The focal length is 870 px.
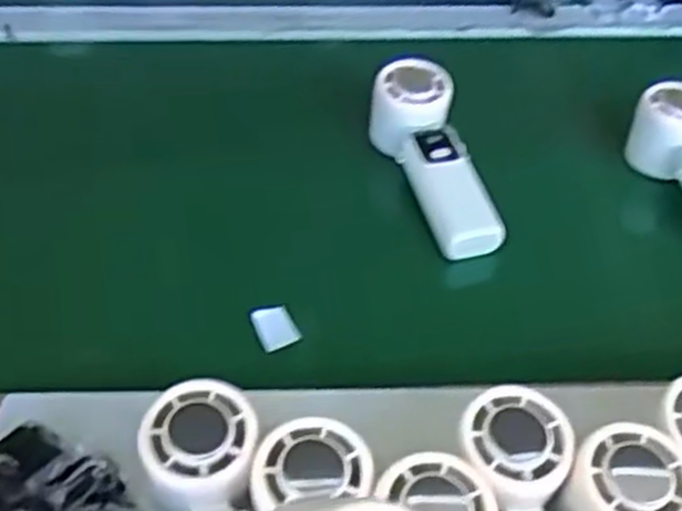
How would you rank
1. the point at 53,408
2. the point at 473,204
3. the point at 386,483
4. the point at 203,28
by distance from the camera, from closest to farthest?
the point at 386,483 → the point at 53,408 → the point at 473,204 → the point at 203,28

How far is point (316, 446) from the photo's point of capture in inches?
15.90

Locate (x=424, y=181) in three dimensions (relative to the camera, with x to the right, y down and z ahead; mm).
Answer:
(59, -52, 614)

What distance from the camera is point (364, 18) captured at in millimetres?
822

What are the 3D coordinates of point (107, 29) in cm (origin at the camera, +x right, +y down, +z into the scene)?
(-21.4, -20.7, 79.6)

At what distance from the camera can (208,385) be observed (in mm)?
425

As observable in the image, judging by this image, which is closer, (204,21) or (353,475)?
(353,475)

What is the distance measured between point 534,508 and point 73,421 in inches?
9.58

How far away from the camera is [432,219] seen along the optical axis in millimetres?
600

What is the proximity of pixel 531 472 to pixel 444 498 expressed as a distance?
0.156 ft

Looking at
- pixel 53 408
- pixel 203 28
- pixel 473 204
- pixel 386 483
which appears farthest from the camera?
pixel 203 28

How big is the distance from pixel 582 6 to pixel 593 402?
482 millimetres

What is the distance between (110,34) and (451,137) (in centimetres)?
34.6

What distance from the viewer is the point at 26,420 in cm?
46.3

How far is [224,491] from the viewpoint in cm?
40.1

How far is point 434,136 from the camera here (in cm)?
63.7

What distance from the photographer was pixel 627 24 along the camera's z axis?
2.724 feet

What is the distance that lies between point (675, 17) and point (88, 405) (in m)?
0.667

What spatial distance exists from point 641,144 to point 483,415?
1.081 feet

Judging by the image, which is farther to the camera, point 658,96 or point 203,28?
point 203,28

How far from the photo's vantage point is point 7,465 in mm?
438

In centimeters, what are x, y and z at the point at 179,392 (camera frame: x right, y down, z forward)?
(-7.8, 6.6, 42.2)

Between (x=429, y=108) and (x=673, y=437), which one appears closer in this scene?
(x=673, y=437)
